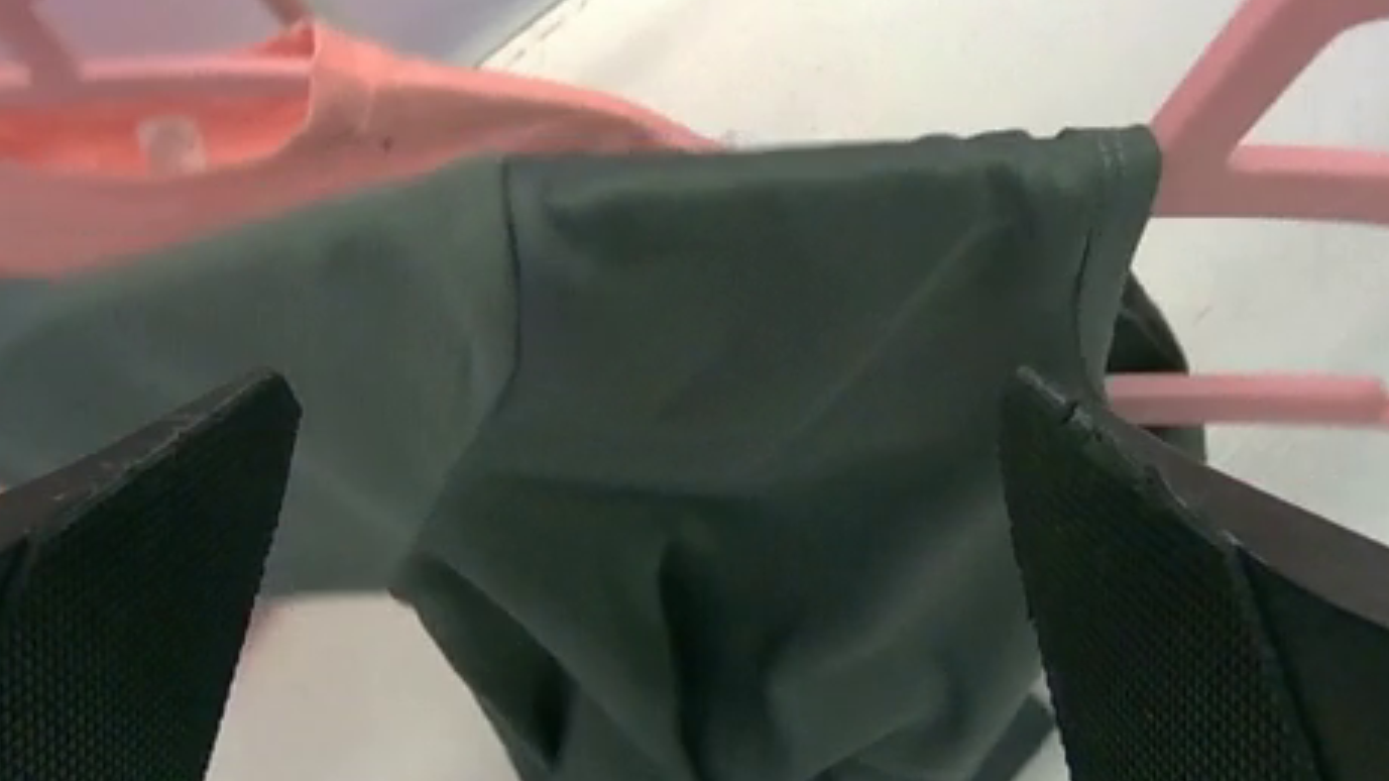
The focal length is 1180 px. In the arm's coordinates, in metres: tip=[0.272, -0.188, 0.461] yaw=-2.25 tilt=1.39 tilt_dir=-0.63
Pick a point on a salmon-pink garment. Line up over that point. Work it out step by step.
Salmon-pink garment: pixel (104, 131)
Going straight down, the gripper lands at: (869, 772)
Offset right in the picture ~ -0.247 m
Offset up in the picture ~ 0.201 m
Picture right, in the arm's axes = (cos(yaw), sin(yaw)) = (cos(-2.25), sin(-2.25)) = (-0.628, -0.778)
Picture up, in the arm's axes = (-sin(yaw), cos(yaw)) = (0.778, -0.628)
Move = offset right * picture right + offset up * picture up = -0.247 * (-0.628, -0.778) + 0.201 * (0.778, -0.628) = (0.311, 0.066) m
Goal = tip + move = (0.272, -0.188) + (0.311, 0.066) = (0.583, -0.122) m
Length of the move = sqrt(0.311**2 + 0.066**2) = 0.318 m
Lined up already (within 0.02 m)? 0.318 >= 0.02, so no
